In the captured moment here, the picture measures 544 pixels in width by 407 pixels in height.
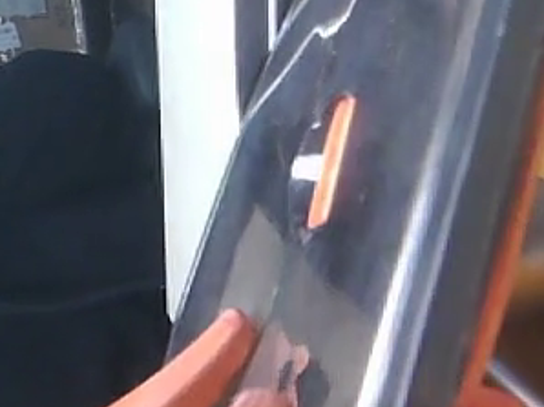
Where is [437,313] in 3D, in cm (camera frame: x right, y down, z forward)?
(1.9, 1.2, 10.0)

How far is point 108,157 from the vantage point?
3.082 ft

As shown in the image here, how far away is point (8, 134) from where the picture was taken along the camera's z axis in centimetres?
88.7

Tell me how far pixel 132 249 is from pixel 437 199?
858mm

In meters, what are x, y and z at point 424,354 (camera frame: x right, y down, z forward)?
(0.017, 0.017, 0.100)

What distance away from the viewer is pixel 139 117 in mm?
970

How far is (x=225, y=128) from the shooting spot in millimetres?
651

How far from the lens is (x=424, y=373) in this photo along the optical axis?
99mm

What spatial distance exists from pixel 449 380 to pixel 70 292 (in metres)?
0.844

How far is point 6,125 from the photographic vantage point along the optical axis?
35.04 inches

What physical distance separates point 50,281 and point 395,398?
837 millimetres

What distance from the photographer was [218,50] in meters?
0.649

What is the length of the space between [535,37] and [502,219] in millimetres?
21

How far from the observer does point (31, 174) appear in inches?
35.18
